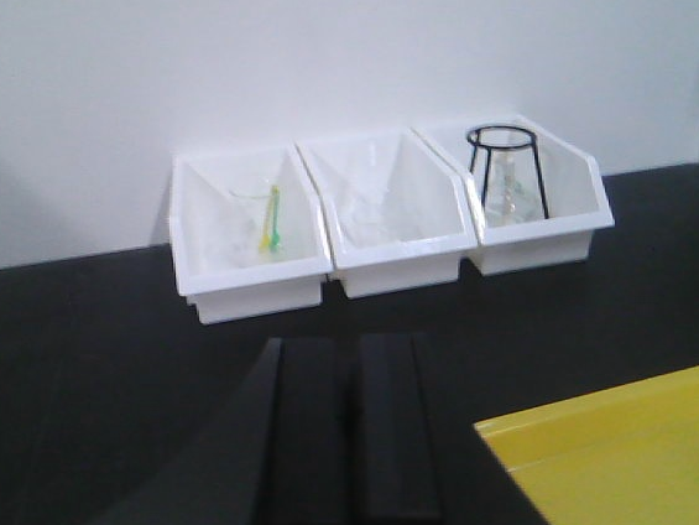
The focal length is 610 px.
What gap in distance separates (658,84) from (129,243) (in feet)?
2.546

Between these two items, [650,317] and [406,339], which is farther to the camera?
[650,317]

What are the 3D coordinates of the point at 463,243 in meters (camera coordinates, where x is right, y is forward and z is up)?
(0.121, 0.649, 0.021)

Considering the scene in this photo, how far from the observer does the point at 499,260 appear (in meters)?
0.693

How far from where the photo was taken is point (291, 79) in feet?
2.465

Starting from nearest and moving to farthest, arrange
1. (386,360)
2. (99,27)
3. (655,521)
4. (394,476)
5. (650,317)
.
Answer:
(394,476)
(386,360)
(655,521)
(650,317)
(99,27)

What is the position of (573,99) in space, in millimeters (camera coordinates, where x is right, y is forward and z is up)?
(317, 858, 231)

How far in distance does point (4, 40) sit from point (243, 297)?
388 millimetres

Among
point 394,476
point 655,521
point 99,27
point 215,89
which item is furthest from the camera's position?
point 215,89

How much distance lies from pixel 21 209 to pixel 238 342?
351 mm

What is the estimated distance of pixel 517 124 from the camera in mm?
821

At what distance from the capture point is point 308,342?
12.3 centimetres

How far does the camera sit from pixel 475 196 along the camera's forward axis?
0.661 meters

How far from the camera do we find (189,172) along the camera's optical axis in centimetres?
75.1

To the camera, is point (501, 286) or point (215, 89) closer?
point (501, 286)

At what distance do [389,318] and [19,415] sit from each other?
353mm

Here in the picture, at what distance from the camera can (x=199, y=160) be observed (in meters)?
0.765

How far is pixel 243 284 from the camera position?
60.5 cm

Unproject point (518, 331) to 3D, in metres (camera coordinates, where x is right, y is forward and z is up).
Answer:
(0.168, 0.611, -0.068)

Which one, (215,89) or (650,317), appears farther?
(215,89)

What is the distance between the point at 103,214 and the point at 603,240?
2.062 ft

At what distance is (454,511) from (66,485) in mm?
486

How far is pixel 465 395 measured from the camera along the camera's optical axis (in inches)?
21.01
